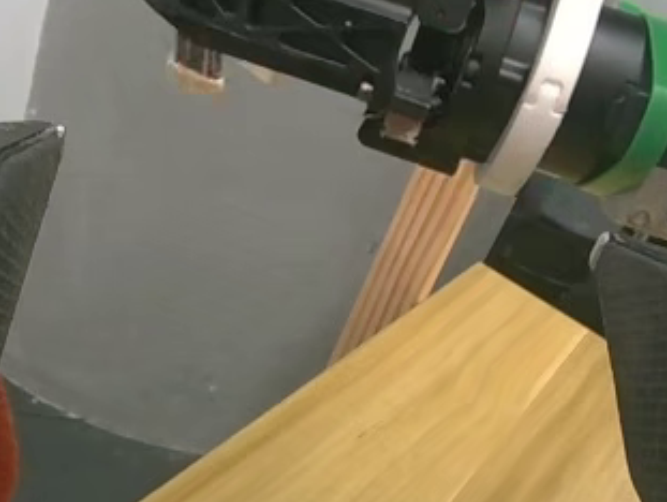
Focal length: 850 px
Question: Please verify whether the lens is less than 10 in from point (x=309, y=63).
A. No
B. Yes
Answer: B.

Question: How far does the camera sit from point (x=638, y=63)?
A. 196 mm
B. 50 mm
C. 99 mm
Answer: A.

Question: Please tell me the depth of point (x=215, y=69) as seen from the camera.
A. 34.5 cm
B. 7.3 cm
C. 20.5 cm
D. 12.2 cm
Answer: C.

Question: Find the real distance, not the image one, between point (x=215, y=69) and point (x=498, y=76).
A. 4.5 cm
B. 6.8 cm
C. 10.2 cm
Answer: B.

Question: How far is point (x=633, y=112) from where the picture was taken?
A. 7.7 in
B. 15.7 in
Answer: A.

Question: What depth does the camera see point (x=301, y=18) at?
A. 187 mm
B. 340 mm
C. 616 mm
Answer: A.

